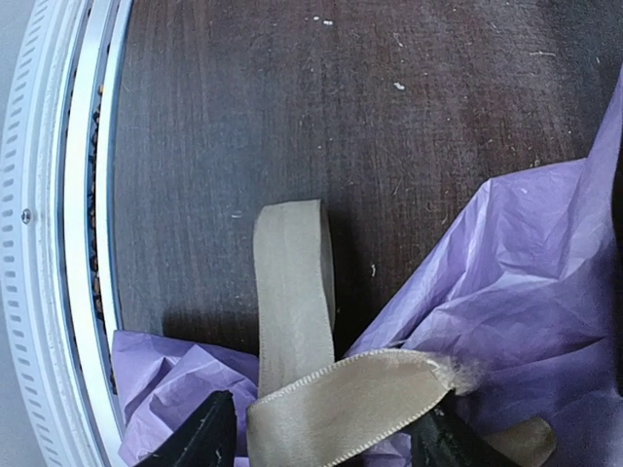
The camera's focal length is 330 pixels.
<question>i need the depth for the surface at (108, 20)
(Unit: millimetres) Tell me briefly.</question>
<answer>Somewhere near 163 mm.</answer>
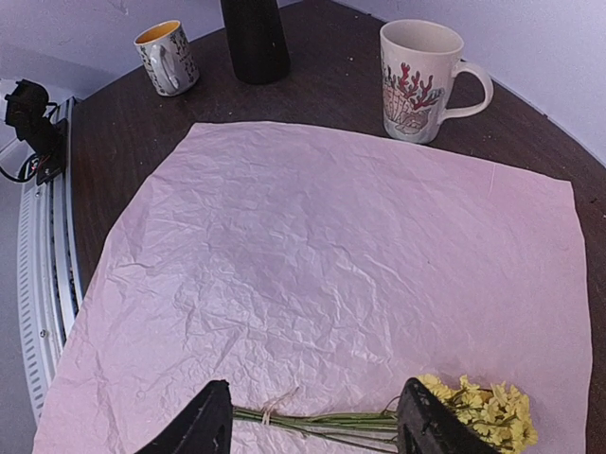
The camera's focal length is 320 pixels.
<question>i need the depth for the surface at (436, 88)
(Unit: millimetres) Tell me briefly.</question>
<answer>Somewhere near 305 mm.</answer>
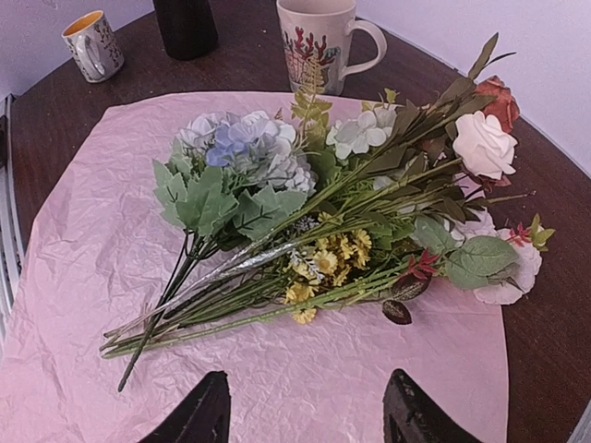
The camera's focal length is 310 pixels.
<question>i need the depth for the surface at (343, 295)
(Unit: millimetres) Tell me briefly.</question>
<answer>Somewhere near 255 mm.</answer>
